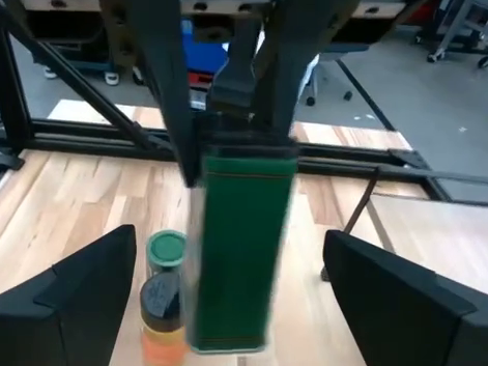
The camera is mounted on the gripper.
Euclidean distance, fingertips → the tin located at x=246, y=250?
5 mm
